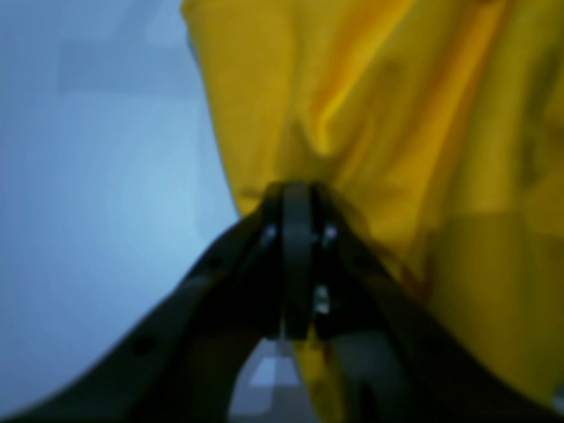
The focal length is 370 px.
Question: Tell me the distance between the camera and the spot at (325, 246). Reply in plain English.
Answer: About 97 millimeters.

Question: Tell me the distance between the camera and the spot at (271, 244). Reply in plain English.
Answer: About 97 millimeters.

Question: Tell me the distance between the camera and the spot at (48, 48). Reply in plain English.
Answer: About 135 millimeters.

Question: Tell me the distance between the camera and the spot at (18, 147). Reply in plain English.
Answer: About 136 millimeters.

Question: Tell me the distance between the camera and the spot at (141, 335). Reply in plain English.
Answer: About 66 millimeters.

